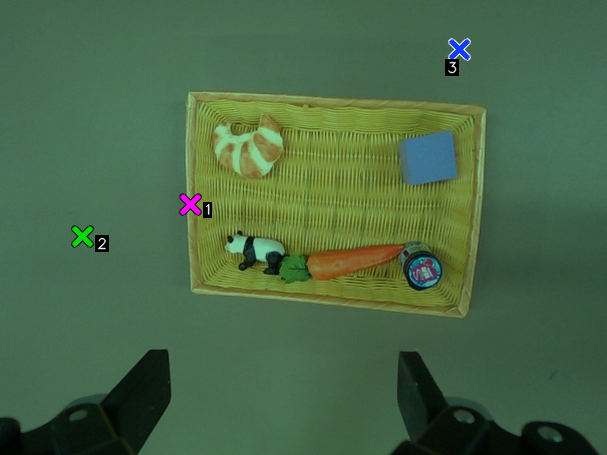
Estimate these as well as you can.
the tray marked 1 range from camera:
552 mm
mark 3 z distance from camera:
538 mm
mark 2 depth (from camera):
637 mm
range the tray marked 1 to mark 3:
435 mm
